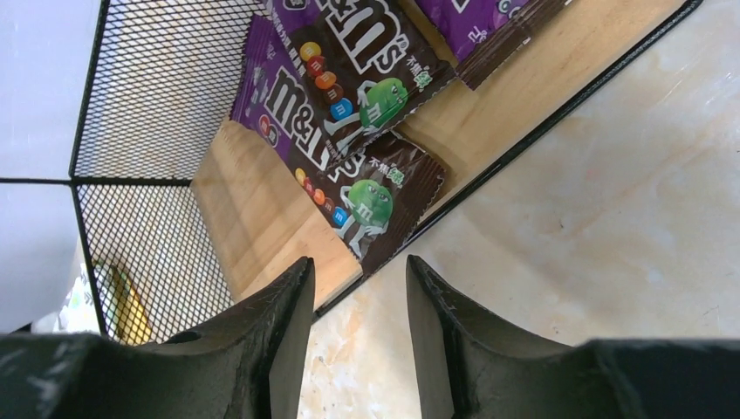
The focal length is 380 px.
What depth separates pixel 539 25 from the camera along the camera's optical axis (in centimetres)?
11.6

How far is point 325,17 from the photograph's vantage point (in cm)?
15.8

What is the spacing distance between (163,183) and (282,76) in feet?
0.563

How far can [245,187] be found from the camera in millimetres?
254

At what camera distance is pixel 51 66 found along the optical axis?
46.8 centimetres

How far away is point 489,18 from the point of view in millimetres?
122

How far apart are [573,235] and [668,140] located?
4.2cm

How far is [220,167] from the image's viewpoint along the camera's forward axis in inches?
10.81

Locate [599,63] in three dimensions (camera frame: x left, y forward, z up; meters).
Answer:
(-0.072, 0.117, 0.047)

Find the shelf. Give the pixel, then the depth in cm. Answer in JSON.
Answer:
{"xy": [149, 87], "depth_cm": 39.7}

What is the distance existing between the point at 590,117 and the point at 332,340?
17.9cm

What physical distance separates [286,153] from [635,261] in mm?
152

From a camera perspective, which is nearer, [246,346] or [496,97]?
[246,346]

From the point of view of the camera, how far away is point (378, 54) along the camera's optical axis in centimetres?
14.7

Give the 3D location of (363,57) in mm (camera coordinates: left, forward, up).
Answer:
(3, 151, 62)

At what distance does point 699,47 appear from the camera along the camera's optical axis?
11.2 centimetres

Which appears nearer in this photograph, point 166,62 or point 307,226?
point 307,226

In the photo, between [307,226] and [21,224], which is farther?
[21,224]
